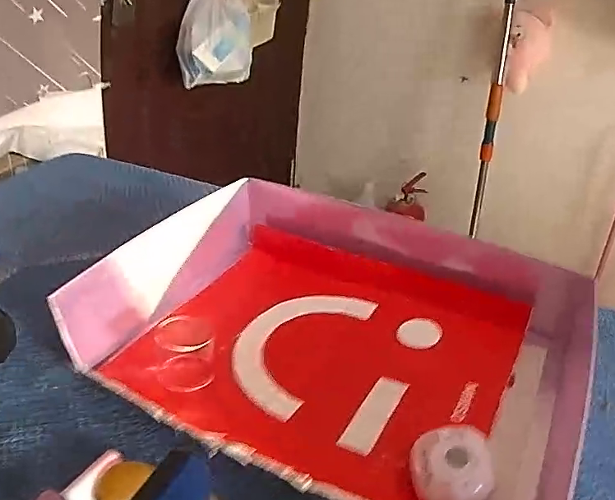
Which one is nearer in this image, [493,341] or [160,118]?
[493,341]

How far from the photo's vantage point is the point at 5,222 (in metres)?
0.539

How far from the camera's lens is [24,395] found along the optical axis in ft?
1.030

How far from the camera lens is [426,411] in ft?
1.006

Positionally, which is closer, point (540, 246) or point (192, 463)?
point (192, 463)

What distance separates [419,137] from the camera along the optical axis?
58.34 inches

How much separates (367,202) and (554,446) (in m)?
1.389

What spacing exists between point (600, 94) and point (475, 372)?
1.148 meters

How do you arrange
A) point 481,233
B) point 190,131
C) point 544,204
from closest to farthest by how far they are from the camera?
point 190,131, point 544,204, point 481,233

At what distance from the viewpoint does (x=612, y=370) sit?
1.109 ft

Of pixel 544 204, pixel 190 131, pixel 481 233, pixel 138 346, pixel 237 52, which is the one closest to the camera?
pixel 138 346

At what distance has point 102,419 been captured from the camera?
0.300 m

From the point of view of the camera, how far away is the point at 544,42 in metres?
1.110

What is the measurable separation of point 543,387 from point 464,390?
63mm

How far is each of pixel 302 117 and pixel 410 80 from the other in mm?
407

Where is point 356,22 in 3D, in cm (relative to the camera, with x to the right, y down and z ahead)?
(12.0, -69.8, 143.4)

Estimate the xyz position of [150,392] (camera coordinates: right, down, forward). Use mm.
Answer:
(-108, 91, 318)

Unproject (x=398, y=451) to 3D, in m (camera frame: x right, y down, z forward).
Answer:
(0.052, 0.120, 0.281)

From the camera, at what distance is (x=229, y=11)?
1.055 m

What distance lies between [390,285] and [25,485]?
313 mm

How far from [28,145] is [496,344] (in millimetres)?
794

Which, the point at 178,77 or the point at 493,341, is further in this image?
the point at 178,77

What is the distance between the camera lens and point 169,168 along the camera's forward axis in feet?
4.006
